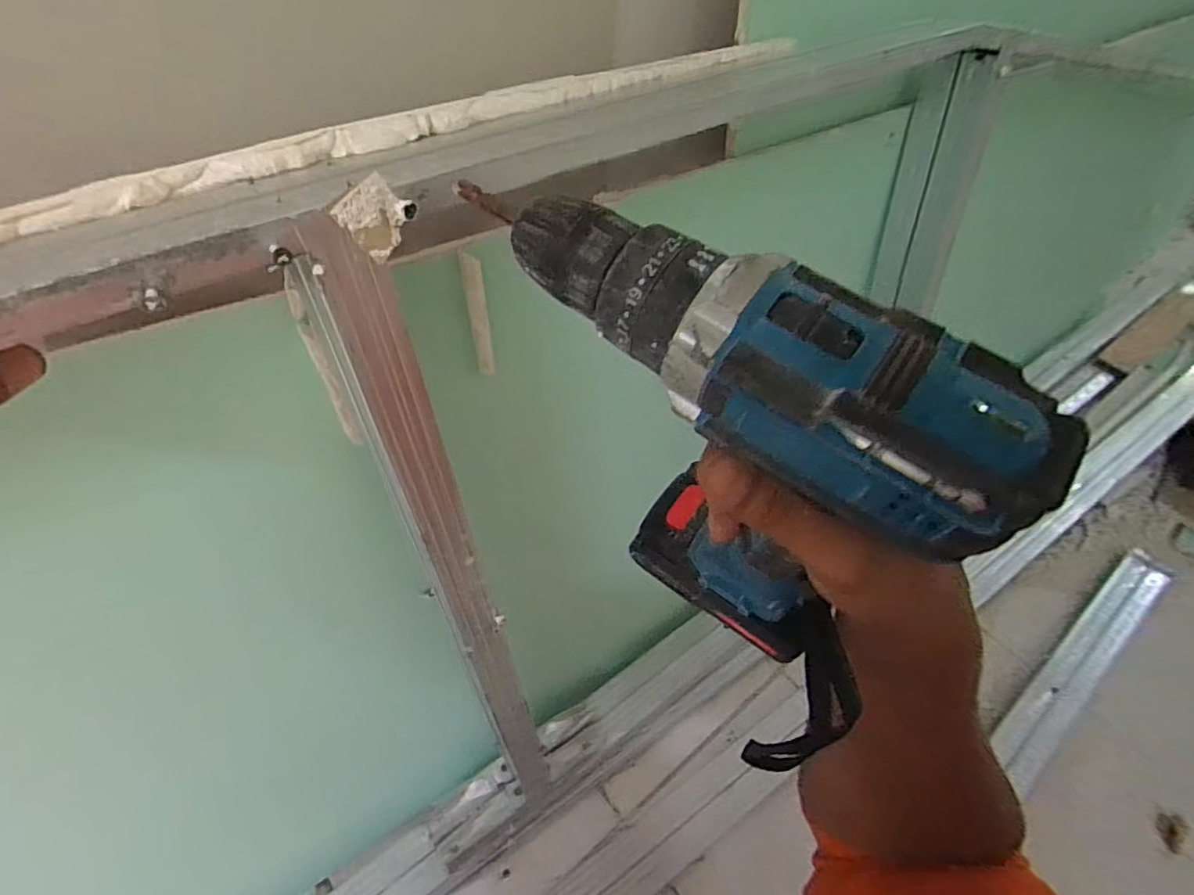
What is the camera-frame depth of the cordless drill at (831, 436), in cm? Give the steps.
Opposite edges: (460, 182), (789, 772)
Real span across the line of sight ≈ 28.8 cm
Span in pixels = √((789 − 460)² + (772 − 182)²) = 676 px
Focal length ≈ 580 px
Depth = focal length × real span / span in pixels = 580 × 28.8 / 676 = 24.7 cm
